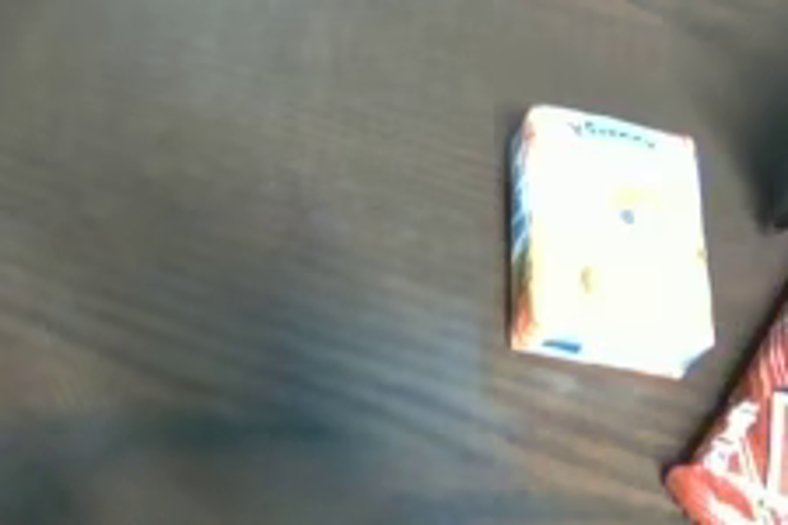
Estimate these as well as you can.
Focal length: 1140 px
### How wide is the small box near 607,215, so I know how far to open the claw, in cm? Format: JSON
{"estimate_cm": 5.4}

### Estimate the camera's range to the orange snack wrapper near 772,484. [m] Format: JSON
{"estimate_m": 0.305}

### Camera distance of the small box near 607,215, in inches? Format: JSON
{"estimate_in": 12.8}

